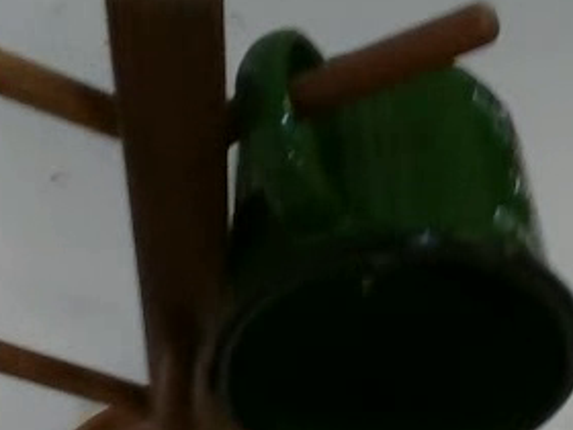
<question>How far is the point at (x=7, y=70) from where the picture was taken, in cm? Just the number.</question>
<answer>26.6</answer>
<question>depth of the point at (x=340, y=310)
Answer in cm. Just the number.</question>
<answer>33.3</answer>
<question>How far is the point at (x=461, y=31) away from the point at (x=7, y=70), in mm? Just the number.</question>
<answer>94</answer>
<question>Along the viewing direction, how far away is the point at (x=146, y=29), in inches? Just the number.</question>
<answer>9.8</answer>
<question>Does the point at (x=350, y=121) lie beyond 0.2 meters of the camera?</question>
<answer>yes</answer>
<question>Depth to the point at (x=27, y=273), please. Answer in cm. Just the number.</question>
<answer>59.7</answer>
